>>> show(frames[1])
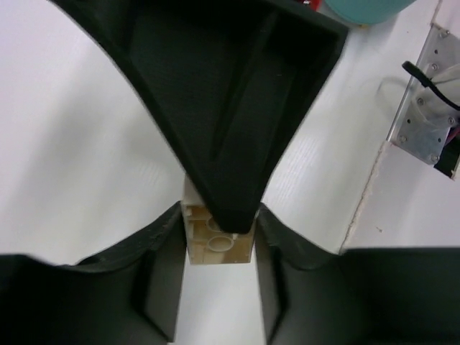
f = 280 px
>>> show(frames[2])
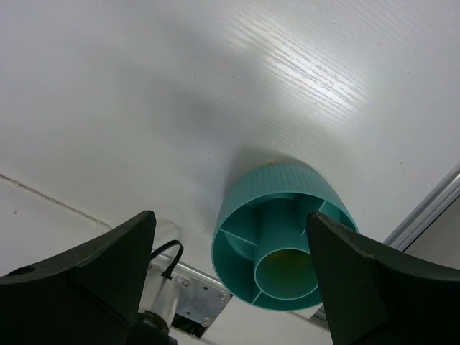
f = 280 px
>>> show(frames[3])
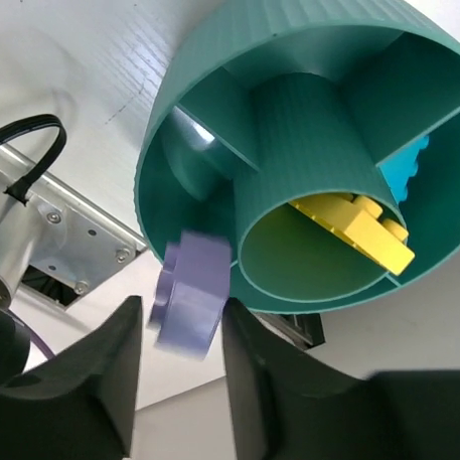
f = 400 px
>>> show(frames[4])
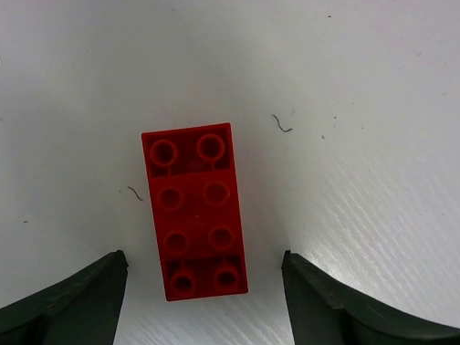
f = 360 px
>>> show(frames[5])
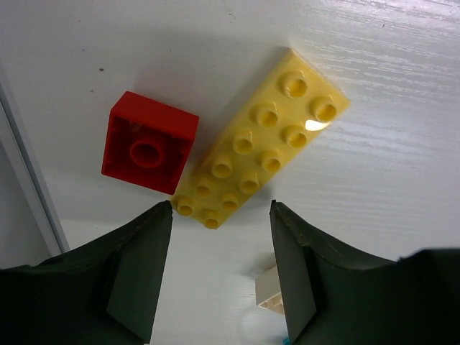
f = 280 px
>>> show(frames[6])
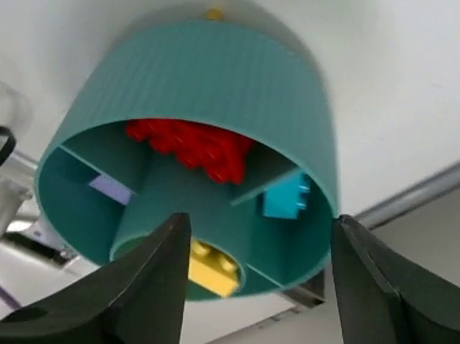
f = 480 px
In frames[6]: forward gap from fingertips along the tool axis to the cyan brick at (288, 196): 7.3 cm.
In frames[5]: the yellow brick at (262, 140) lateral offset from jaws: Right: 1.9 cm.
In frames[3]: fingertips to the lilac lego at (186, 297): 1.7 cm.
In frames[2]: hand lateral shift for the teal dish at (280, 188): Right: 4.5 cm.
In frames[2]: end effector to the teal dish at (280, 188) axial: 7.8 cm.
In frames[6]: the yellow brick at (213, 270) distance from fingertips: 6.0 cm.
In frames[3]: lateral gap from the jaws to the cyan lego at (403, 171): Right: 10.8 cm.
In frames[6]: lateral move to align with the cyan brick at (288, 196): Right: 1.4 cm.
